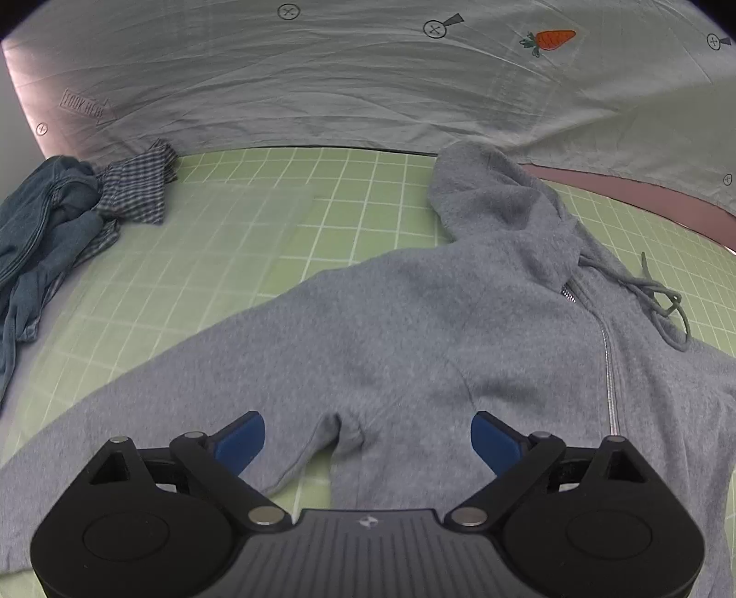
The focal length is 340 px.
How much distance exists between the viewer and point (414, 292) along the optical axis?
256 millimetres

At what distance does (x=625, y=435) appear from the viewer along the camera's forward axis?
190 millimetres

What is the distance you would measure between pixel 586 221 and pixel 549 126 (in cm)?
13.7

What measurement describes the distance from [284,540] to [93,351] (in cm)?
31.4

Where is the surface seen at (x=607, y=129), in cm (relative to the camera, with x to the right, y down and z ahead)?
(33.4, -28.5, 32.5)

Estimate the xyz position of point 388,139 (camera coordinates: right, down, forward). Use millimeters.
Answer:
(29, -261, 407)

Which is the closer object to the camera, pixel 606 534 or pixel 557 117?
pixel 606 534

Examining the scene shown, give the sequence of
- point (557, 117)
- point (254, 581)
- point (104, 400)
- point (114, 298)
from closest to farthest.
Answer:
point (254, 581) → point (104, 400) → point (114, 298) → point (557, 117)

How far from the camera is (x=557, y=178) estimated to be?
391 millimetres

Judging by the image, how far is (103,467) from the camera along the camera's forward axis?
6.7 cm

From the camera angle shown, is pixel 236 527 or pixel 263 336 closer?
pixel 236 527

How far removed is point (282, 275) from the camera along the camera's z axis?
0.963ft

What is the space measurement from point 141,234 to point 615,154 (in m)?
0.651

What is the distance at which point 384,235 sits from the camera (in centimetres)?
32.0

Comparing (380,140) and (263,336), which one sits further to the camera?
(380,140)

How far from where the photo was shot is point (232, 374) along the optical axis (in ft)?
0.786

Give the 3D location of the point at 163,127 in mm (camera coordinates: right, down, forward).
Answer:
(-336, -341, 417)

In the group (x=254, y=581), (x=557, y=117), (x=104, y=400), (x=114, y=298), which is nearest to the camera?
(x=254, y=581)

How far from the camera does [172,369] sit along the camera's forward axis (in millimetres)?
241

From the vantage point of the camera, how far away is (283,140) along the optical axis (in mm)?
423

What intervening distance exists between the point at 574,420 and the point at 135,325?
1.219 feet

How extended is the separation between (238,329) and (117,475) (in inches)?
7.75

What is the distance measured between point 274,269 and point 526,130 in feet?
1.209
